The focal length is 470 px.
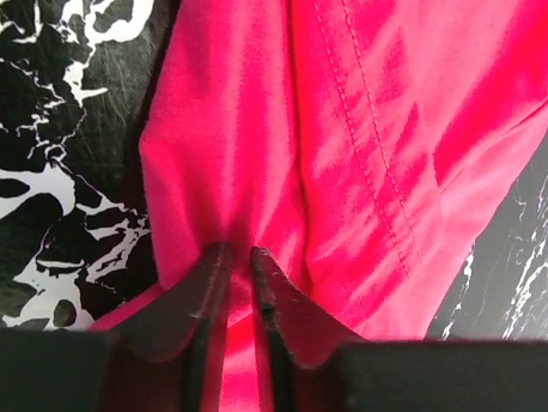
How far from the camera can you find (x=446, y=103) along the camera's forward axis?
6.91 inches

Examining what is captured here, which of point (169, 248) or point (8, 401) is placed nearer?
point (8, 401)

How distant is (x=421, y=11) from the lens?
14.7 centimetres

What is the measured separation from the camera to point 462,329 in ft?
1.190

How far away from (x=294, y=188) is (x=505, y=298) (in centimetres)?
32.4

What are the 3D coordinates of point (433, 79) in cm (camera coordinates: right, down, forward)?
(5.6, -4.4, 16.5)

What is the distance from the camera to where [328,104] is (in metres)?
0.131

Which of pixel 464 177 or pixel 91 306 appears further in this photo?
pixel 464 177

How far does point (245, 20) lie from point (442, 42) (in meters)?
0.082

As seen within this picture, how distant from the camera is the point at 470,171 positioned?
0.199m

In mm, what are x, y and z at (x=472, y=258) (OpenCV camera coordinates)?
(124, 33, 302)

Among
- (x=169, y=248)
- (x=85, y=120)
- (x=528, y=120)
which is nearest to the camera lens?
(x=85, y=120)

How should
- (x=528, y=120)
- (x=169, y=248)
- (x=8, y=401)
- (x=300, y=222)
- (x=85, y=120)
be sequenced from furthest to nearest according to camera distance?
1. (x=528, y=120)
2. (x=300, y=222)
3. (x=169, y=248)
4. (x=85, y=120)
5. (x=8, y=401)

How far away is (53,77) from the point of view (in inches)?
3.75

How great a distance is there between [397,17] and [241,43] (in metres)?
0.046

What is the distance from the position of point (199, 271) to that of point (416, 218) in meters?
0.087

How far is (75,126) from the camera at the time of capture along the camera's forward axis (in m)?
0.103

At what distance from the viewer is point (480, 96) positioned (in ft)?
0.607

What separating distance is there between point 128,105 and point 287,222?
0.062 metres

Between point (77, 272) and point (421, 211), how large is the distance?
0.115 meters

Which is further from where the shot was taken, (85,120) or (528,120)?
(528,120)

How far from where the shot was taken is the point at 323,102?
0.427 feet

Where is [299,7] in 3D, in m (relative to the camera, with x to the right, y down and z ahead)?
(0.006, -0.050, 0.117)
